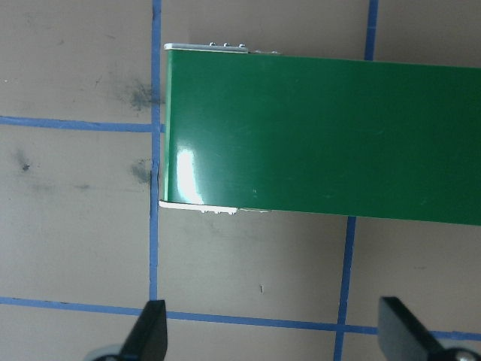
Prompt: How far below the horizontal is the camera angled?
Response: about 81°

